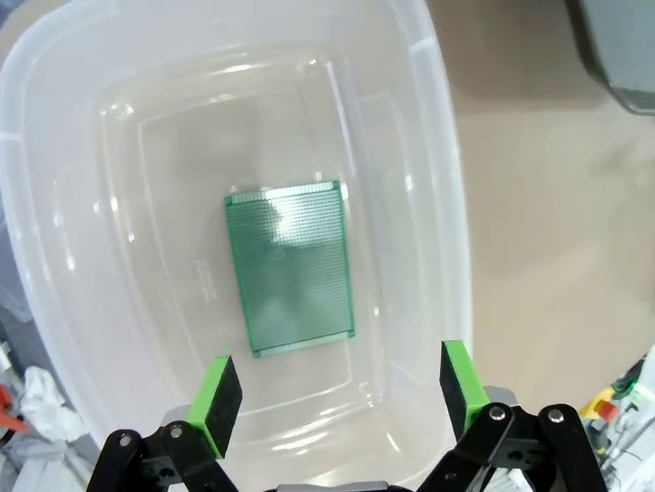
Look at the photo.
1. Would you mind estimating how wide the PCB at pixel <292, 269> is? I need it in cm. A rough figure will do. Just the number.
8
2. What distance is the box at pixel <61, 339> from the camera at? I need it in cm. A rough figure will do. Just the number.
15
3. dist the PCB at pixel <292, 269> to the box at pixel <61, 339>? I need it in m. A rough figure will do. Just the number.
0.16
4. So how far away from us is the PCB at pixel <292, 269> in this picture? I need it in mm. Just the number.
266
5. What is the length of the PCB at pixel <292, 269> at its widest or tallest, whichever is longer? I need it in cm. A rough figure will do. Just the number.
12
